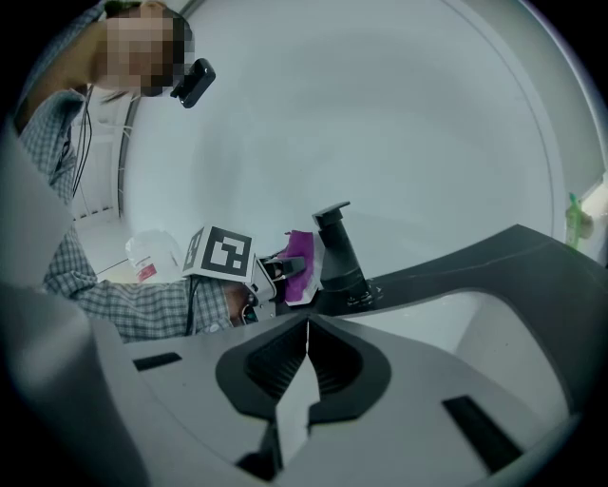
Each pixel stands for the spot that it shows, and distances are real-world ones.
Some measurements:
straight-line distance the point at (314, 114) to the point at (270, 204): 8.8 in
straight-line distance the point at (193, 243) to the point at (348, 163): 11.3 in
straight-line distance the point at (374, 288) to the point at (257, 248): 12.5 in
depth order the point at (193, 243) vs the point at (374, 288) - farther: the point at (374, 288)
